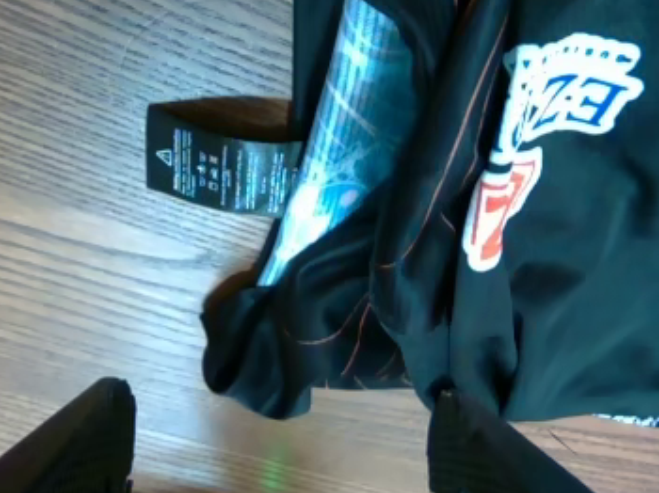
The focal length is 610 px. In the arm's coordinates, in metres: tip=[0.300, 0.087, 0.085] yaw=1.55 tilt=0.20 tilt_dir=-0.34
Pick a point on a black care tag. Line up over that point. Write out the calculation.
Black care tag: pixel (219, 170)
Going straight down, the gripper lands at: (305, 125)
Gap right in the image ≈ -0.024 m
Gap up in the image ≈ -0.016 m
Image right, in the arm's axes = (cos(yaw), sin(yaw)) = (cos(1.55), sin(1.55)) = (0.021, 1.000)
Image up, in the arm's axes = (-sin(yaw), cos(yaw)) = (-1.000, 0.021)
Move = gap right × image right + gap up × image up = -0.024 × (0.021, 1.000) + (-0.016) × (-1.000, 0.021) = (0.015, -0.024) m
New position = tip + move = (0.300, 0.087) + (0.015, -0.024) = (0.315, 0.063) m
Length of the move = √(0.015² + (-0.024)²) = 0.028 m
Lined up before moving (within 0.02 m)? 0.028 ≥ 0.02, so no
